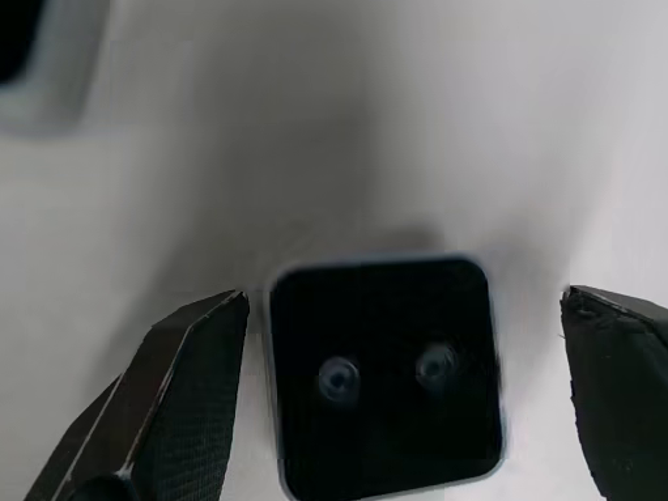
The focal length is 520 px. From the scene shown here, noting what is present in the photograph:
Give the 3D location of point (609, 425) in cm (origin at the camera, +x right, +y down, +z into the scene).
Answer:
(4.4, 2.8, 7.9)

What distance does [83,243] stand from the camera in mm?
103

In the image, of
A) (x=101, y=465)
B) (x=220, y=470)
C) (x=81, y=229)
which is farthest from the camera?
(x=81, y=229)

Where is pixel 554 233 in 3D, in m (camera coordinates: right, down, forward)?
(0.055, -0.004, 0.128)

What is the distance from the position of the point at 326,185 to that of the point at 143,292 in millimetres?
44

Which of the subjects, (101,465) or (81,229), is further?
(81,229)

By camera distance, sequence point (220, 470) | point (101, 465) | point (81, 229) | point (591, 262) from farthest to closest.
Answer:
point (591, 262) → point (81, 229) → point (220, 470) → point (101, 465)

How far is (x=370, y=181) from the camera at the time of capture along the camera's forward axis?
0.118 metres

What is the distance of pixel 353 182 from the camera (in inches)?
4.60

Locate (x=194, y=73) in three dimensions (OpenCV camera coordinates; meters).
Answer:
(-0.028, -0.036, 0.107)

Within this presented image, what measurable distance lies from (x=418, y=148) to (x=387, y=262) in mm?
41

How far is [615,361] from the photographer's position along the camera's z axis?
0.077 m

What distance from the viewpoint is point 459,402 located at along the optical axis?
0.092m

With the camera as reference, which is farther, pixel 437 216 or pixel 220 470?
pixel 437 216

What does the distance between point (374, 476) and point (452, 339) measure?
2.8 cm

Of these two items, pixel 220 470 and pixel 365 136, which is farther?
pixel 365 136

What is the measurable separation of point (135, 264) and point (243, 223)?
2.3cm

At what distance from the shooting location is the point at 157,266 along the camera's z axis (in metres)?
0.105

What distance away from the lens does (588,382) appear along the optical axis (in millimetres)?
87

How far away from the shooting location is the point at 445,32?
0.128 m

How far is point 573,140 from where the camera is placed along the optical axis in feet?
0.437

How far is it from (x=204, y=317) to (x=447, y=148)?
74 millimetres

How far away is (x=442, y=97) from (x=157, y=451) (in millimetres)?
101
